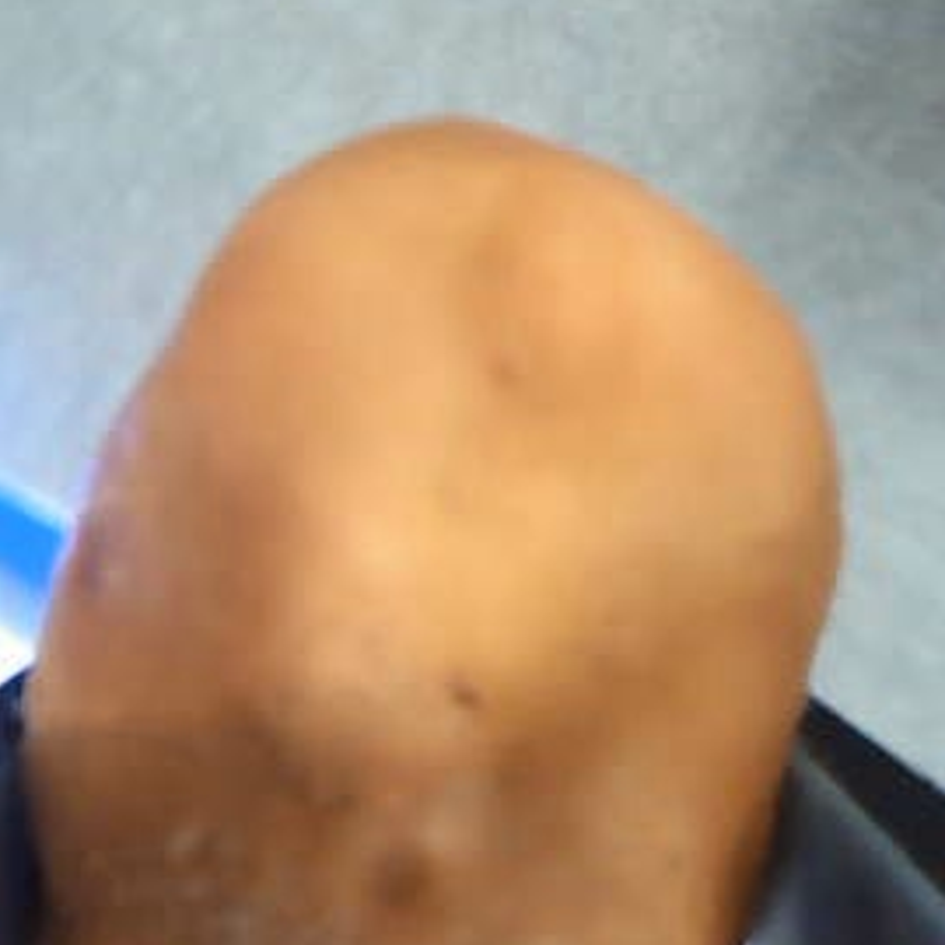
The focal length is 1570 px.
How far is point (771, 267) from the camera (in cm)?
27.6
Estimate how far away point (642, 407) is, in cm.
10.0
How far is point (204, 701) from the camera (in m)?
0.095
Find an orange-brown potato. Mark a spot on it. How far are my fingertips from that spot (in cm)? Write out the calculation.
Where the fingertips would meet: at (428, 776), depth ≈ 12.3 cm
Orange-brown potato: at (453, 561), depth ≈ 9.4 cm
Ahead = object depth - fingertip depth = 9.4 - 12.3 = -2.9 cm
Right of the fingertips ≈ 0.1 cm
Down from the fingertips ≈ -2.0 cm
Total distance = sqrt(ahead^2 + right^2 + down^2) = sqrt((-2.9)^2 + 0.1^2 + (-2.0)^2) = 3.5 cm
